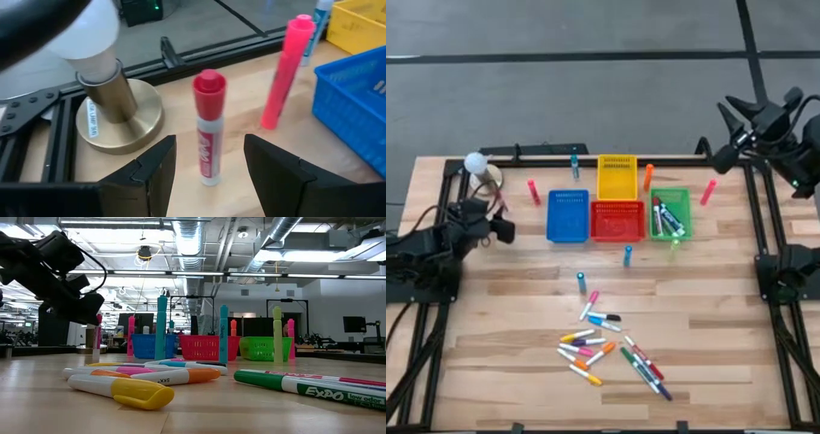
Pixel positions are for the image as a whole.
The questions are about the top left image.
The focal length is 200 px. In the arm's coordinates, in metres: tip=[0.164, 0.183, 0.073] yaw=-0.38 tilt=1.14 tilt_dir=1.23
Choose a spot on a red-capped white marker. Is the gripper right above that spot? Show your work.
Red-capped white marker: pixel (207, 130)
Spot straight below the gripper: (214, 202)
Error right in the image: about -0.002 m
Error up in the image: about 0.011 m
Image right, in the arm's axes = (cos(yaw), sin(yaw)) = (cos(-0.38), sin(-0.38)) = (0.929, -0.371)
Image up, in the arm's axes = (-sin(yaw), cos(yaw)) = (0.371, 0.929)
Move = error right * image right + error up * image up = -0.002 * (0.929, -0.371) + 0.011 * (0.371, 0.929) = (0.002, 0.011) m
Goal = tip + move = (0.164, 0.183) + (0.002, 0.011) = (0.166, 0.194) m
Distance to move = sqrt(0.002^2 + 0.011^2) = 0.011 m
Lined up (within 0.02 m)? 0.011 < 0.02, so yes
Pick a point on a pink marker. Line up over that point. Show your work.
Pink marker: pixel (282, 72)
Spot straight below the gripper: (214, 202)
Error right in the image: about 0.064 m
Error up in the image: about 0.075 m
Image right, in the arm's axes = (cos(yaw), sin(yaw)) = (cos(-0.38), sin(-0.38)) = (0.929, -0.371)
Image up, in the arm's axes = (-sin(yaw), cos(yaw)) = (0.371, 0.929)
Move = error right * image right + error up * image up = 0.064 * (0.929, -0.371) + 0.075 * (0.371, 0.929) = (0.087, 0.046) m
Goal = tip + move = (0.164, 0.183) + (0.087, 0.046) = (0.251, 0.229) m
Distance to move = sqrt(0.087^2 + 0.046^2) = 0.098 m
Lined up already (within 0.02 m)? 0.098 >= 0.02, so no
